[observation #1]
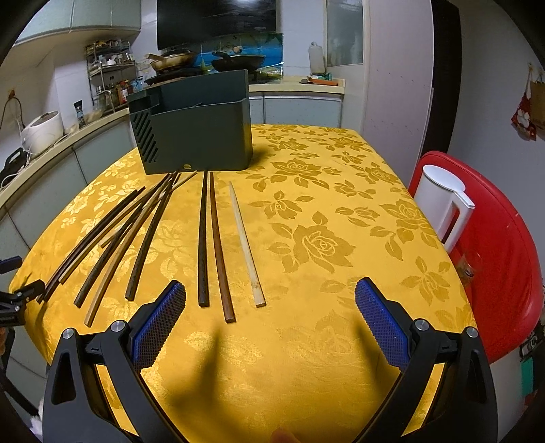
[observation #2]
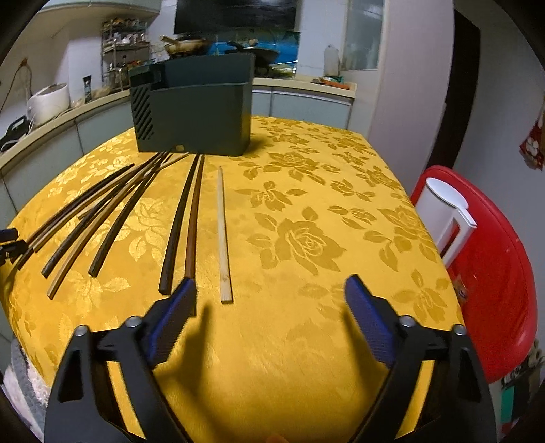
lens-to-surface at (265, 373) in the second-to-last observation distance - 115 mm
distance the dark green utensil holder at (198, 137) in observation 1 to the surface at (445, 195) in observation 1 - 534 mm
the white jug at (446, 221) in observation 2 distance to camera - 357 mm
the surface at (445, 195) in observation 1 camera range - 362 mm
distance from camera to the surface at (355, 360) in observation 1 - 117 mm
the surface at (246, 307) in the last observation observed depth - 132 mm
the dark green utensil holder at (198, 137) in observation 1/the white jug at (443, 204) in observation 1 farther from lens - The white jug
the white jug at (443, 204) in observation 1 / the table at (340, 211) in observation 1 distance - 357 mm
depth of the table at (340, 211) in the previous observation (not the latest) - 245 mm
